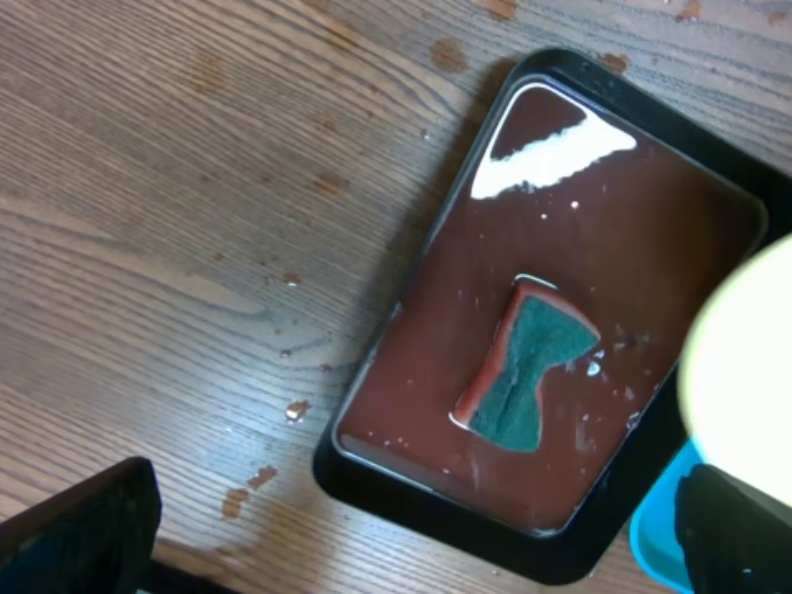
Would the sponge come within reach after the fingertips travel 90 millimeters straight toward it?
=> no
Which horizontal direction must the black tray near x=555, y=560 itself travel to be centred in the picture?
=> left
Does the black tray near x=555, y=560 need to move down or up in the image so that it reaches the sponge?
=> up
